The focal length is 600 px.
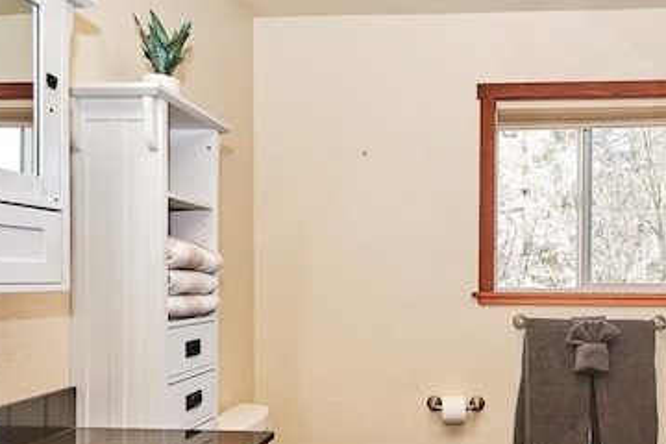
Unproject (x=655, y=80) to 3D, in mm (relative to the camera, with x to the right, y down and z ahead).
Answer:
(1360, -600, 2430)

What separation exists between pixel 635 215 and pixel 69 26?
216 cm

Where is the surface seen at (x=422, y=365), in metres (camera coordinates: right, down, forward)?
(0.39, 0.63, 2.55)

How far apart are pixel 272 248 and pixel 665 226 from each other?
173cm

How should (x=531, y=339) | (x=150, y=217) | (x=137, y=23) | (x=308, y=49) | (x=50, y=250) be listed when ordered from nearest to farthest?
1. (x=50, y=250)
2. (x=150, y=217)
3. (x=137, y=23)
4. (x=531, y=339)
5. (x=308, y=49)

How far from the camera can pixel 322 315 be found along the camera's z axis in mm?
2679

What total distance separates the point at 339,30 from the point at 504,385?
5.62 feet

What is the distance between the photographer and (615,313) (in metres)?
2.37

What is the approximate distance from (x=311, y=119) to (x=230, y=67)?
15.4 inches

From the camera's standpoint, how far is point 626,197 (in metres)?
2.49

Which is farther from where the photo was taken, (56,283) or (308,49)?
(308,49)

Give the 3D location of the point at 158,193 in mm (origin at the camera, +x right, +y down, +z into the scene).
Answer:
(-413, -62, 1566)

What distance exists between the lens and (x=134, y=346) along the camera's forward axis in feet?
5.12

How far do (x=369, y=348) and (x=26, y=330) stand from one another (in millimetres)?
1444

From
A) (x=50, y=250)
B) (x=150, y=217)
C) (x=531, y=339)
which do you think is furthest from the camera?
(x=531, y=339)

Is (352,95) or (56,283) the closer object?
(56,283)

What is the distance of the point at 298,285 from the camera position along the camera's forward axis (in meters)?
2.71

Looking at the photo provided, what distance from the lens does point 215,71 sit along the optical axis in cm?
247

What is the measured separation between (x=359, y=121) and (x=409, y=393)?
121 cm

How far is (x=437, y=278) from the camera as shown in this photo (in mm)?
2575

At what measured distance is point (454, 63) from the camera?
2.65 meters

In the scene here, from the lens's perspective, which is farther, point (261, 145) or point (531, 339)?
point (261, 145)

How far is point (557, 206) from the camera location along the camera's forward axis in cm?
255
